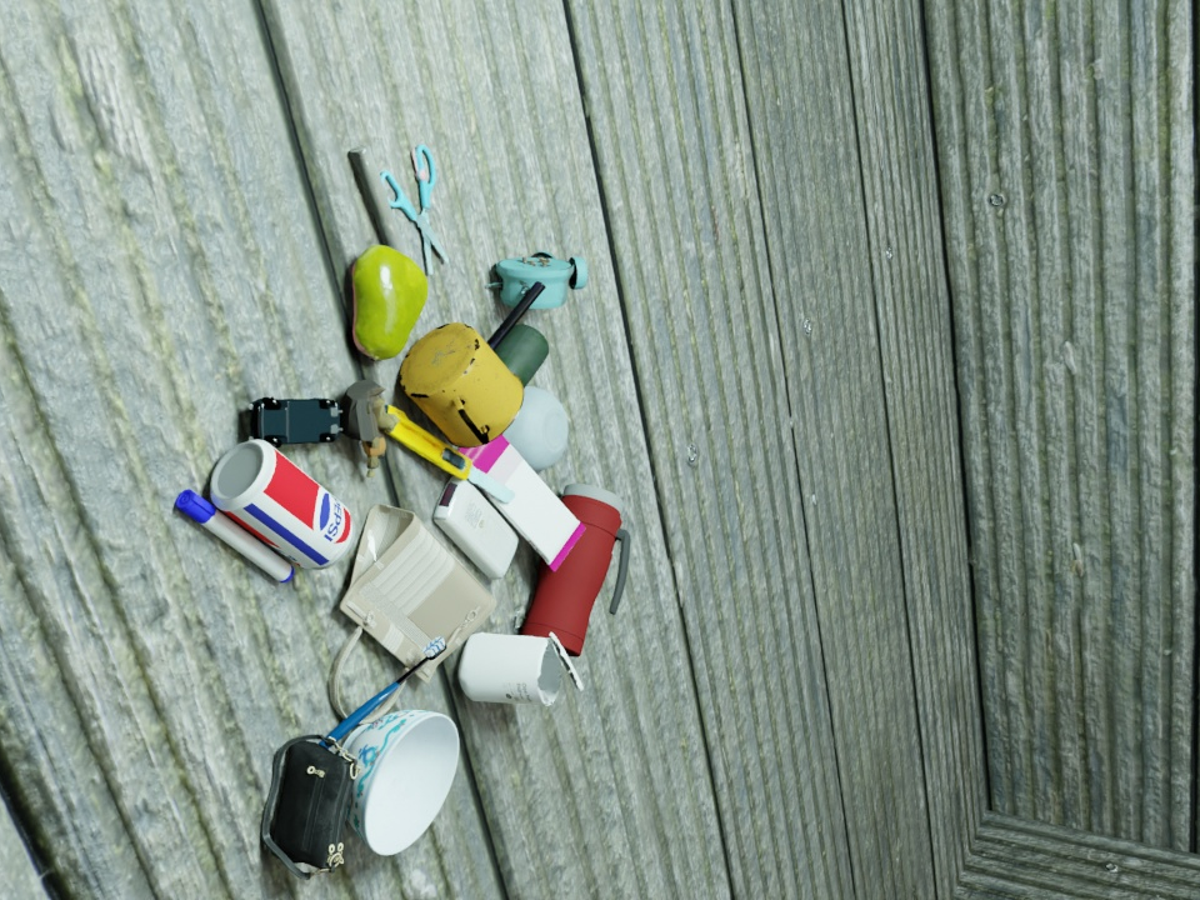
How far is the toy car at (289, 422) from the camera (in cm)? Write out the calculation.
Opposite edges: (249, 422), (341, 422)
Actual span across the line of sight ≈ 8.5 cm
Apparent span = 341 - 249 = 92 px
Focal length ≈ 1150 px
Distance = focal length × actual span / apparent span = 1150 × 8.5 / 92 = 106.2 cm
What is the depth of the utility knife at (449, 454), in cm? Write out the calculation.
Opposite edges: (380, 412), (510, 502)
Actual span across the line of sight ≈ 17.0 cm
Apparent span = √((510 - 380)² + (502 - 412)²) = 158 px
Distance = focal length × actual span / apparent span = 1150 × 17.0 / 158 = 123.7 cm
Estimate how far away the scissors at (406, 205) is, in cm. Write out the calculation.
Opposite edges: (412, 150), (446, 262)
Actual span across the line of sight ≈ 12.1 cm
Apparent span = √((446 - 412)² + (262 - 150)²) = 117 px
Distance = focal length × actual span / apparent span = 1150 × 12.1 / 117 = 118.9 cm
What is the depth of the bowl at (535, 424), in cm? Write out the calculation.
Opposite edges: (556, 396), (525, 460)
Actual span across the line of sight ≈ 8.5 cm
Apparent span = √((556 - 525)² + (460 - 396)²) = 71 px
Distance = focal length × actual span / apparent span = 1150 × 8.5 / 71 = 137.7 cm
